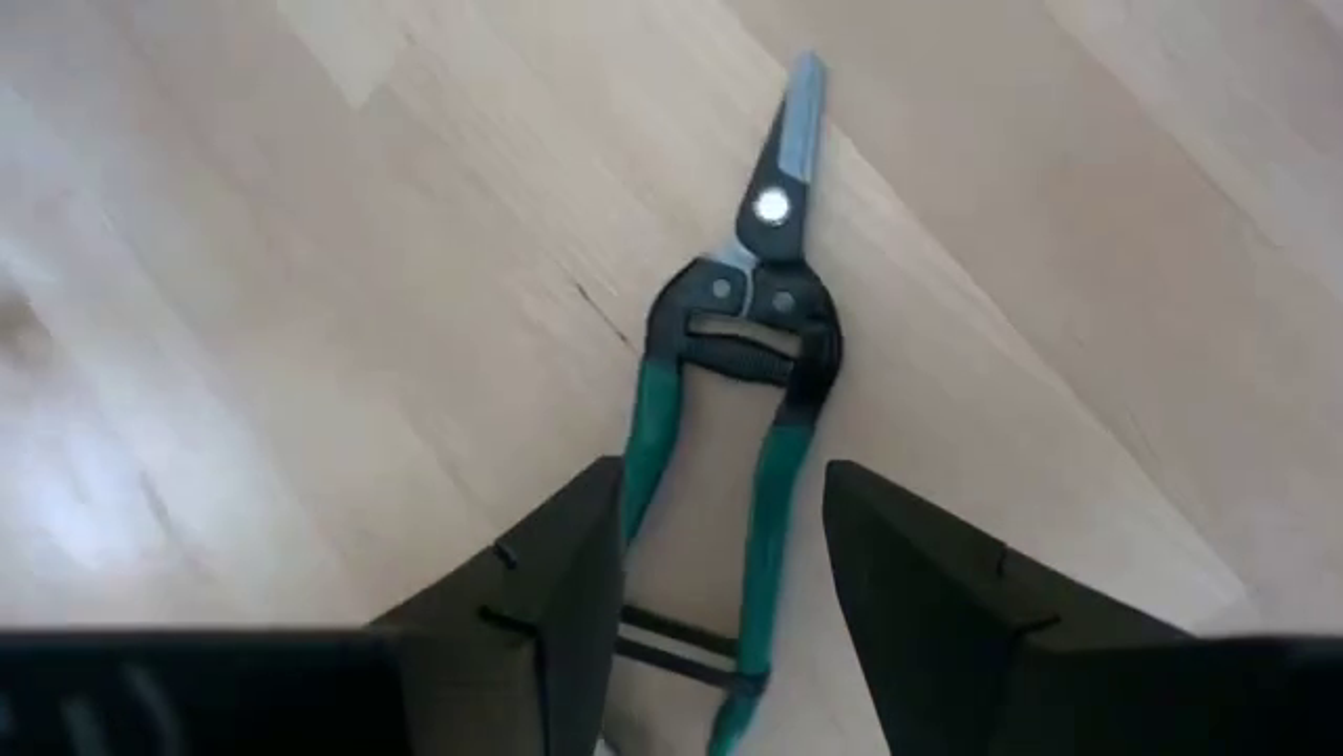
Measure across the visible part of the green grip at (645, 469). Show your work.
Physical size: about 4.5 cm
Endpoints: (634, 533), (665, 366)
Apparent size = sqrt((665 - 634)^2 + (533 - 366)^2) = 170 px
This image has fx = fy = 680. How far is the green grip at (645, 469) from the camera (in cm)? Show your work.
Depth = focal length * physical size / apparent size = 680 * 4.5 / 170 = 18.0 cm
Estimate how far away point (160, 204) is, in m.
0.220
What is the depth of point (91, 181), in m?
0.227
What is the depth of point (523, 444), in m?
0.189
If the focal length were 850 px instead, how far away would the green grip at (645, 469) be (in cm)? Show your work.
Depth = focal length * physical size / apparent size = 850 * 4.5 / 170 = 22.5 cm
